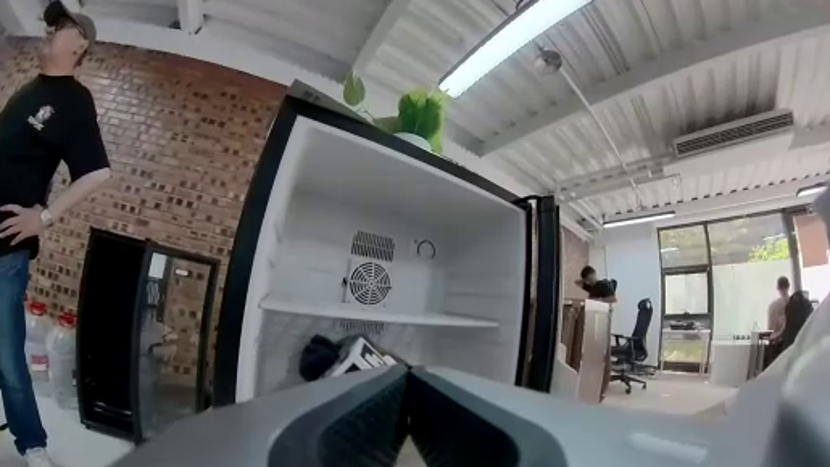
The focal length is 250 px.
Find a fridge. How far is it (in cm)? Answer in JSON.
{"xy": [366, 234], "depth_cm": 47.0}
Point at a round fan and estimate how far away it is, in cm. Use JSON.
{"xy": [371, 279], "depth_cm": 45.9}
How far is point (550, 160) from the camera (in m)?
3.061
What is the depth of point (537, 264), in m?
0.372
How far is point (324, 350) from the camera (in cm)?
36.4
